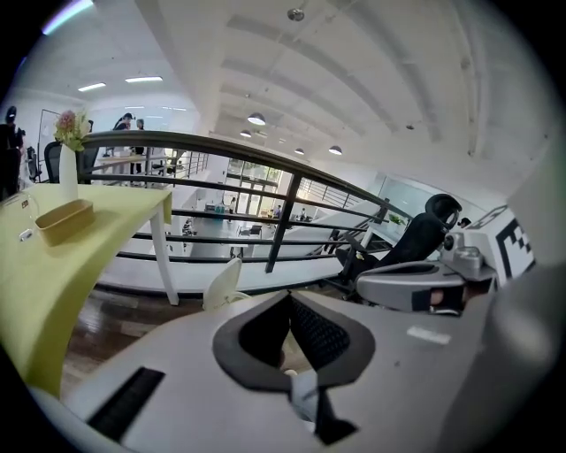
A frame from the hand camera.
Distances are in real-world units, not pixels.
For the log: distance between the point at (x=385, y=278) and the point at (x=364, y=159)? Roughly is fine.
6.3 metres.

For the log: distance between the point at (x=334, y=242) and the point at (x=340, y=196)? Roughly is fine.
5.1 metres.

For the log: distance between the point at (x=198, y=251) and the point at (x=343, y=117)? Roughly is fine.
6.8 metres.

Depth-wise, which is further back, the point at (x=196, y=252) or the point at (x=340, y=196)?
The point at (x=340, y=196).

